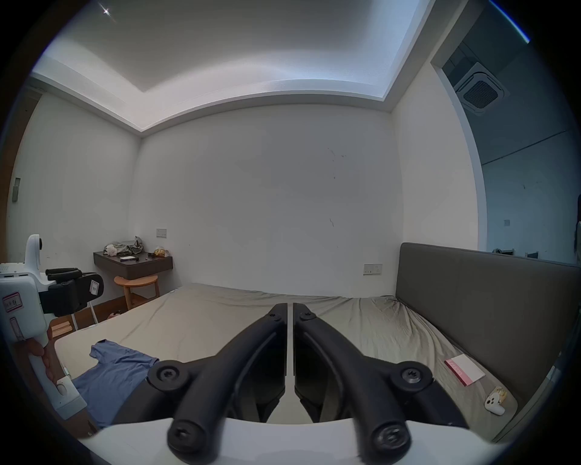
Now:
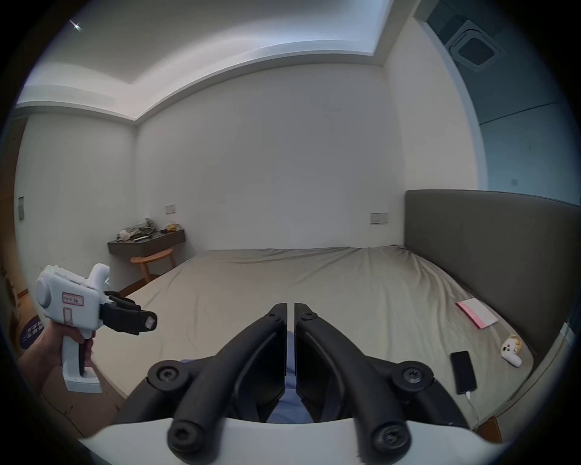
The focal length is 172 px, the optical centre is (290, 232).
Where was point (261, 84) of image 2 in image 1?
[270, 120]
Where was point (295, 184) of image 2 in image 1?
[291, 229]
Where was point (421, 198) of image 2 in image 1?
[417, 252]
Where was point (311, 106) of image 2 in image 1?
[316, 149]
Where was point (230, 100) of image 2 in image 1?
[236, 132]
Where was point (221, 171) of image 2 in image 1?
[217, 205]
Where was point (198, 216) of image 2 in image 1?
[188, 245]
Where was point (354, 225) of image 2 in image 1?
[347, 276]
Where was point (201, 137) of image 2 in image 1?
[202, 165]
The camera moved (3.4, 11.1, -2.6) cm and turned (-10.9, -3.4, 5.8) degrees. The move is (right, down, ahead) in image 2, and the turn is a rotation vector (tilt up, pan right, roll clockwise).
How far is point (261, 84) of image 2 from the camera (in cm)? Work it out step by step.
Match in image 1: (270, 120)
Lens distortion: too large to triangulate
Depth ≈ 127.4 cm
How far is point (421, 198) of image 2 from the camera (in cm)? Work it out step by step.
Match in image 1: (417, 252)
Lens distortion: too large to triangulate
Depth ≈ 101.5 cm
